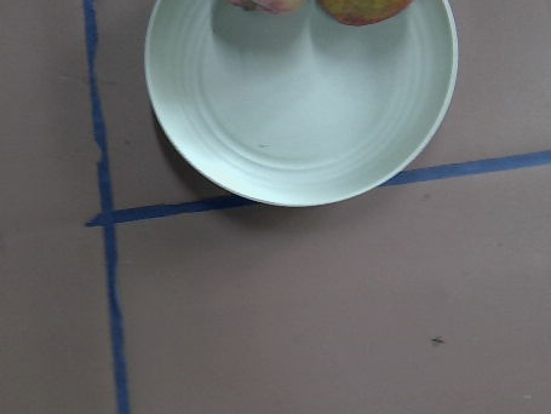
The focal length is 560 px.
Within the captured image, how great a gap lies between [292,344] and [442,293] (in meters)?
0.12

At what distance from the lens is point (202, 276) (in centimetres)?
42.9

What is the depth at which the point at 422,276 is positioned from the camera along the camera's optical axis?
0.43m

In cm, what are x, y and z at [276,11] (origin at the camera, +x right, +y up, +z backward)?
(0.1, 14.1, -40.3)

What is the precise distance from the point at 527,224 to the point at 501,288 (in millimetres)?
52

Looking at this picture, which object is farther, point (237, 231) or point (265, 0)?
point (237, 231)

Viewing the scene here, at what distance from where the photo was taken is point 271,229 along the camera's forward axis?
1.423ft

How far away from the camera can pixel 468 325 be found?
0.43 meters

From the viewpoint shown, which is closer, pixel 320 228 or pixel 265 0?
pixel 265 0

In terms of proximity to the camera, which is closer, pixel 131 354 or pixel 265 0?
pixel 265 0

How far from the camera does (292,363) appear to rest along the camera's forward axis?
1.396 ft

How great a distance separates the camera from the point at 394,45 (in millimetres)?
434

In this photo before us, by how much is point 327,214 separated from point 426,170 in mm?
84

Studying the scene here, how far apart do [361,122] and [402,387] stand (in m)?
0.20

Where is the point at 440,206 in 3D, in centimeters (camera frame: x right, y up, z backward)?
(12.5, 0.1, -43.7)

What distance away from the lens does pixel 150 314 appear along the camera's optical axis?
426 mm

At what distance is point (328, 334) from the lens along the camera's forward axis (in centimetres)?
42.8

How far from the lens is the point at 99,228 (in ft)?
1.41

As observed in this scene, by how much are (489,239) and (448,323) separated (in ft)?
0.23

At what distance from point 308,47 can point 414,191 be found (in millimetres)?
138

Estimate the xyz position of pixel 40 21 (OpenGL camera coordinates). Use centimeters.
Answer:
(-19.1, 15.1, -44.0)
